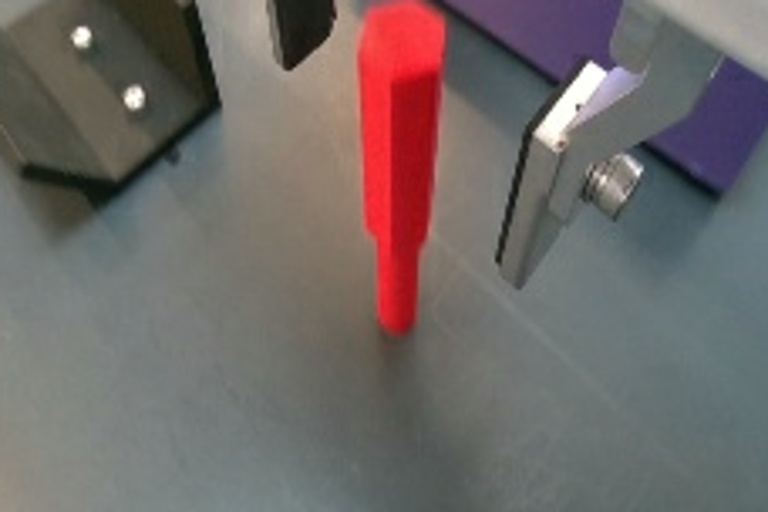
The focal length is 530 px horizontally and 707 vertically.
Starting at the middle of the photo, does the path to the purple platform @ column 537, row 1 head towards or away from the right border?
Answer:
towards
If you stood facing the lens, would the red peg @ column 399, row 58 be on your right compared to the purple platform @ column 537, row 1?
Answer:
yes
